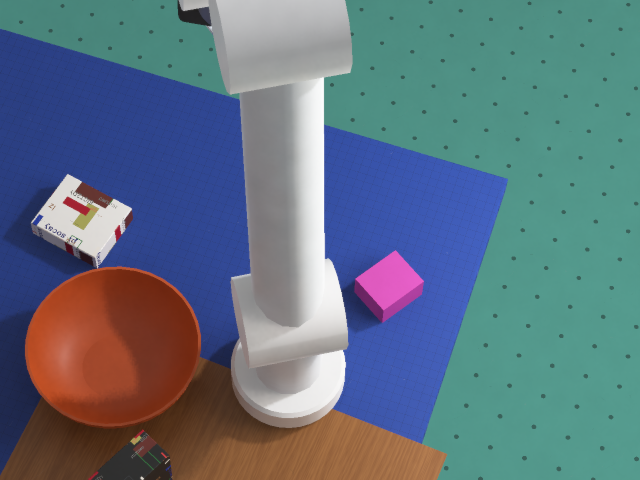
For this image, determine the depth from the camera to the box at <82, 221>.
2.10 meters
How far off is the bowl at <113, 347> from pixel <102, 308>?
0.04 meters
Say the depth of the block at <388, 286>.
2.06 meters
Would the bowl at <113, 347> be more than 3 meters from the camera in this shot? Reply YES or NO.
NO
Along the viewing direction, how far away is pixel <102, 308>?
2.06 meters
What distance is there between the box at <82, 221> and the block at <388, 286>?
0.35 meters
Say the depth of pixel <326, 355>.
2.02 meters
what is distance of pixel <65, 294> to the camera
2.03 meters
